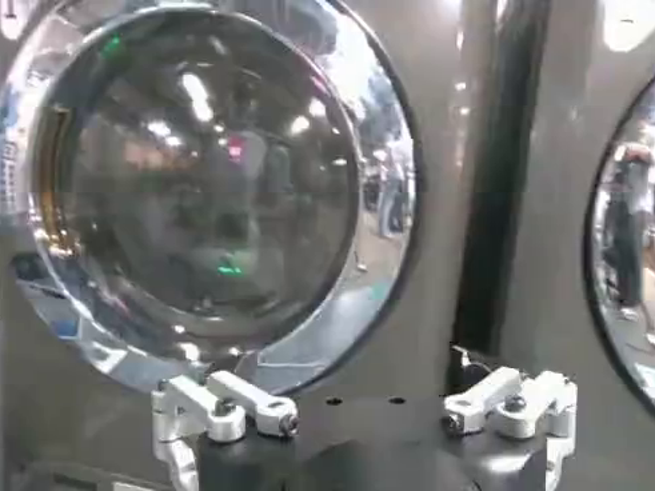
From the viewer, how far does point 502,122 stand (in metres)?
0.535

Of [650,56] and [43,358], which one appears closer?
[650,56]

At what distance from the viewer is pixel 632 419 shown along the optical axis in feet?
1.646

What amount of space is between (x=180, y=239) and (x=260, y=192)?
0.426ft

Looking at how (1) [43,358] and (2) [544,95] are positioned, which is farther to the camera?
(1) [43,358]

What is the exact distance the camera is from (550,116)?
1.608 feet

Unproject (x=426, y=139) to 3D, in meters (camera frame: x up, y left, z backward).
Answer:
(0.123, -0.114, -0.504)

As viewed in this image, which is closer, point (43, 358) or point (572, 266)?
point (572, 266)

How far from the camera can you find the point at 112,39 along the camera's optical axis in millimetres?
505

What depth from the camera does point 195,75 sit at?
0.538m

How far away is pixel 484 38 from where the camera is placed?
1.667 feet

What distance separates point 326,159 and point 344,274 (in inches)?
5.54

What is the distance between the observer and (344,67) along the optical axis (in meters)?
0.481

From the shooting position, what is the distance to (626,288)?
483 mm

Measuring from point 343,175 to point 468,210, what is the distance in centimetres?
16.4

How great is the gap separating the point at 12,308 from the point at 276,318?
1.350 feet

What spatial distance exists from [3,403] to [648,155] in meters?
0.958

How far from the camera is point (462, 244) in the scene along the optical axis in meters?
0.545

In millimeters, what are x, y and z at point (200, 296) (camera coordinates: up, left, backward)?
(-70, 172, -593)

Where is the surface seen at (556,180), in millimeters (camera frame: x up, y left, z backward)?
(74, -264, -494)

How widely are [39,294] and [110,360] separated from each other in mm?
124
